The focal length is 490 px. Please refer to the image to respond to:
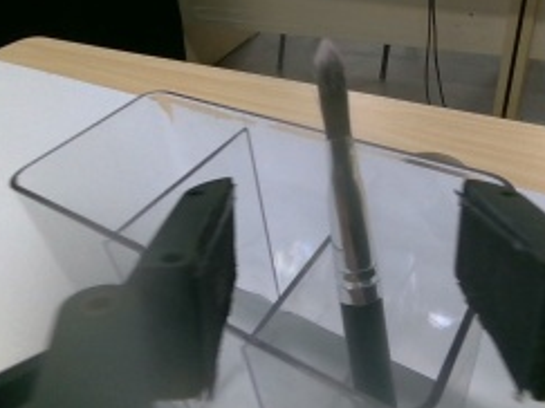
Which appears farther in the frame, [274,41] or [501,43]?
[274,41]

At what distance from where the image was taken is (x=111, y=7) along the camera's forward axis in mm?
1116

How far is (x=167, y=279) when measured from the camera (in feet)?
0.233

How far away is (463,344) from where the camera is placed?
85 mm

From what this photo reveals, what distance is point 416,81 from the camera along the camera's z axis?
164.2cm

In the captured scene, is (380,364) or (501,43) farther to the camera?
(501,43)

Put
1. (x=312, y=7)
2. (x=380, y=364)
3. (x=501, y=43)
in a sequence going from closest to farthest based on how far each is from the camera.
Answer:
(x=380, y=364) < (x=501, y=43) < (x=312, y=7)

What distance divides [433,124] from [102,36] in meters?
0.981

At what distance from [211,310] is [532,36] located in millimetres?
1373

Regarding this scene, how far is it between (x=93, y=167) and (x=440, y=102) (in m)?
1.540

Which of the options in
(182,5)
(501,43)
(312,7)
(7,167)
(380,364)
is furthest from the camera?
(182,5)

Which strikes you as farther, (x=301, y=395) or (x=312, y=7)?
(x=312, y=7)

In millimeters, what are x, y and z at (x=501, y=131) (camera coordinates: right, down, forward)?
(162, -52, 333)

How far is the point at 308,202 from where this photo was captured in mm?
169

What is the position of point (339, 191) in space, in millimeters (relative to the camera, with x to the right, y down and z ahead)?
(18, -3, 125)

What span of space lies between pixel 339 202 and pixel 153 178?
0.083 m

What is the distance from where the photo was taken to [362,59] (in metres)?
1.800

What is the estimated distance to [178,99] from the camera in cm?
17.0

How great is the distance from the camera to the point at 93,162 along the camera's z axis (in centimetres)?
16.3

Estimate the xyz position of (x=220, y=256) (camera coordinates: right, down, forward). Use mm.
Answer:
(-9, 9, 86)

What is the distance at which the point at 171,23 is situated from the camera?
1.288 metres

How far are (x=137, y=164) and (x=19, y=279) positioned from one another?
126 millimetres

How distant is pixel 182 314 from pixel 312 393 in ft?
0.147
